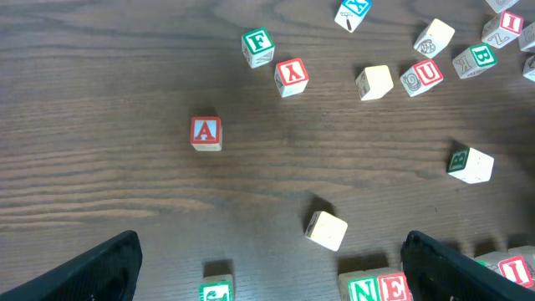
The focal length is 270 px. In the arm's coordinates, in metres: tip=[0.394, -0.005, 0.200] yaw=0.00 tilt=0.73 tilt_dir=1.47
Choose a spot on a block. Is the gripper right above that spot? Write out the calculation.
Block: pixel (435, 37)
Spot straight below the gripper: (249, 233)
Gap right in the picture ≈ 0.228 m
Gap up in the picture ≈ 0.241 m
Picture right, in the arm's axes = (cos(yaw), sin(yaw)) = (cos(0.00), sin(0.00)) = (1.000, 0.000)
Picture up, in the arm's axes = (-sin(yaw), cos(yaw)) = (0.000, 1.000)
Move = gap right × picture right + gap up × picture up = 0.228 × (1.000, 0.000) + 0.241 × (0.000, 1.000) = (0.228, 0.241) m
Target = tip + move = (0.394, -0.005) + (0.228, 0.241) = (0.622, 0.236) m
Length of the move = √(0.228² + 0.241²) = 0.332 m
Lined up (within 0.02 m)? 0.332 ≥ 0.02, so no
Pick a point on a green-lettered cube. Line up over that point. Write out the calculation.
Green-lettered cube: pixel (471, 164)
Spot straight below the gripper: (249, 233)
Gap right in the picture ≈ 0.246 m
Gap up in the picture ≈ 0.077 m
Picture right, in the arm's axes = (cos(yaw), sin(yaw)) = (cos(0.00), sin(0.00)) = (1.000, 0.000)
Picture up, in the arm's axes = (-sin(yaw), cos(yaw)) = (0.000, 1.000)
Move = gap right × picture right + gap up × picture up = 0.246 × (1.000, 0.000) + 0.077 × (0.000, 1.000) = (0.246, 0.077) m
Target = tip + move = (0.394, -0.005) + (0.246, 0.077) = (0.640, 0.072) m
Length of the move = √(0.246² + 0.077²) = 0.258 m
Already lined up (within 0.02 m)? 0.258 ≥ 0.02, so no
